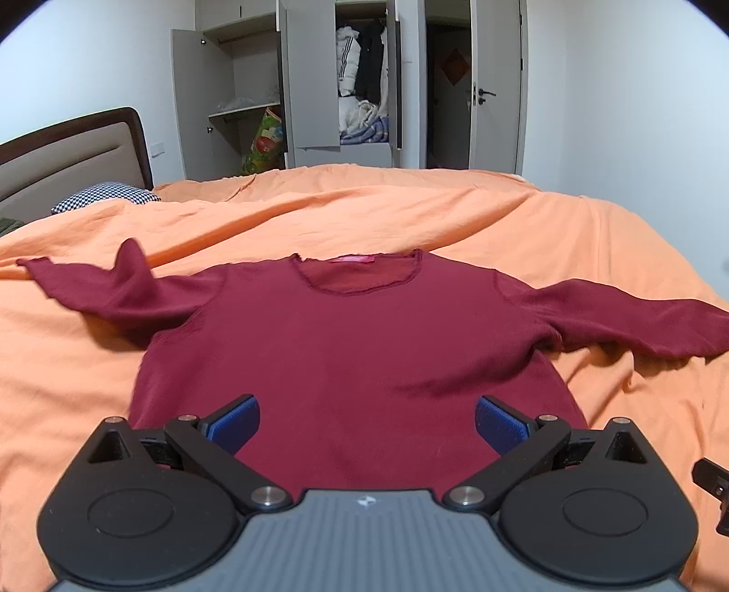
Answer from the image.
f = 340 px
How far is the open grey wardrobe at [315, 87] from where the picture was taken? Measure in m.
2.26
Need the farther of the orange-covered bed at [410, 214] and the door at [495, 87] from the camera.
door
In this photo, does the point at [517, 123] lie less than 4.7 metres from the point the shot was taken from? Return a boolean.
True
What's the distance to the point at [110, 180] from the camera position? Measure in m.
1.30
